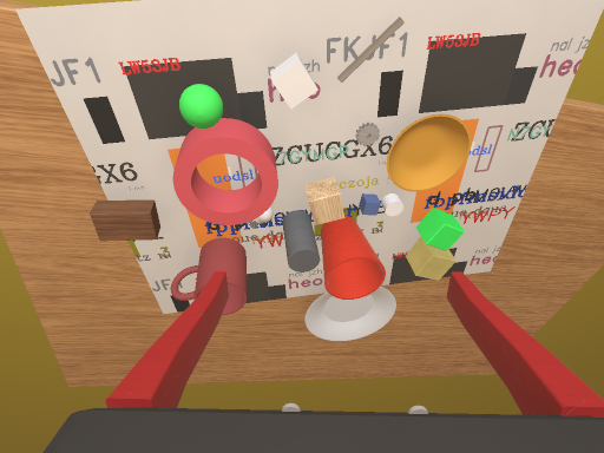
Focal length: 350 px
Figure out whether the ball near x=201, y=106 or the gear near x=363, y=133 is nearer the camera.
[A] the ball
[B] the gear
[A] the ball

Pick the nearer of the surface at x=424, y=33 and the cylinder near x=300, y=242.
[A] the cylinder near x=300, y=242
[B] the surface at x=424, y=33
[B] the surface at x=424, y=33

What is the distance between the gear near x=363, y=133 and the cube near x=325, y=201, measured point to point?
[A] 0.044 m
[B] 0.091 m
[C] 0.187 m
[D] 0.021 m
[B] 0.091 m

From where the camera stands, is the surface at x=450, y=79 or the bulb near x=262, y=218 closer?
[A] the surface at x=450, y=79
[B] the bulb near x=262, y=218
[A] the surface at x=450, y=79

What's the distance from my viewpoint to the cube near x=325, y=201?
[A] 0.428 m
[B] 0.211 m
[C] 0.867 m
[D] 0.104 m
[A] 0.428 m

